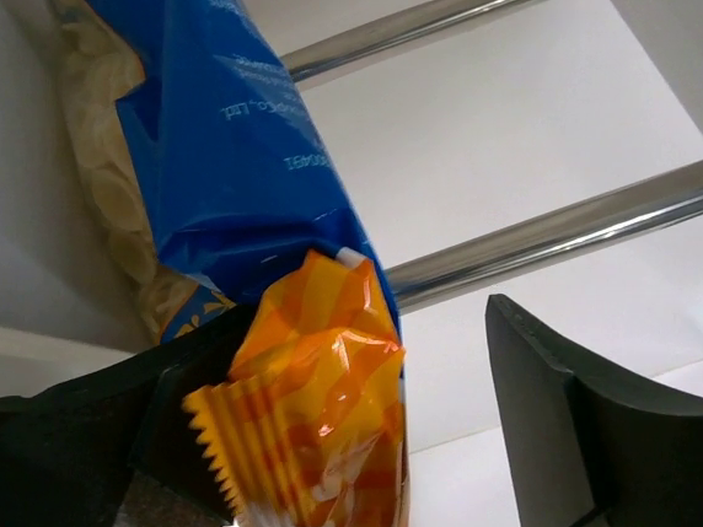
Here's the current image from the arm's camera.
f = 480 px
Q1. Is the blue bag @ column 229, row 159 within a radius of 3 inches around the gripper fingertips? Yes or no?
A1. Yes

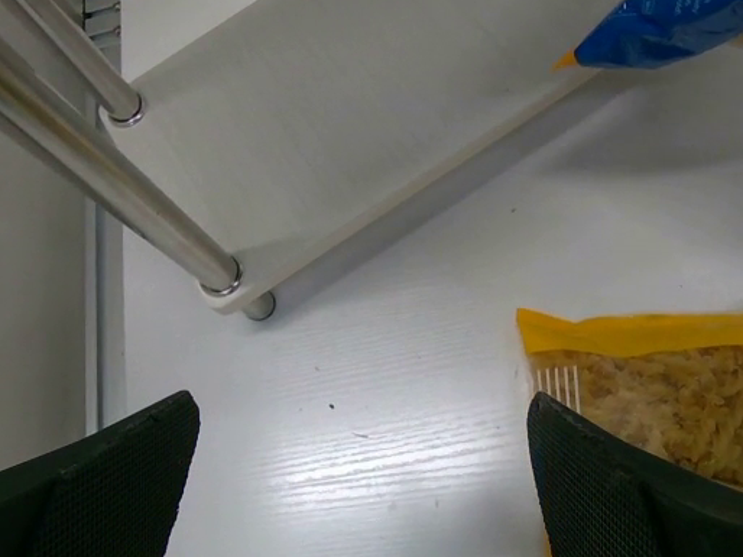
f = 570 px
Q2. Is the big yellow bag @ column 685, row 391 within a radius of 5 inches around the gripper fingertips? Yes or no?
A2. No

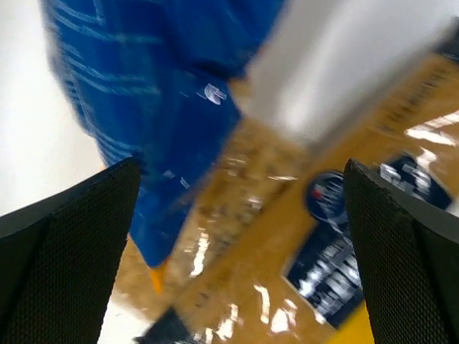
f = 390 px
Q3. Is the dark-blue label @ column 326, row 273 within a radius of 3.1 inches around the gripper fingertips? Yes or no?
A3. No

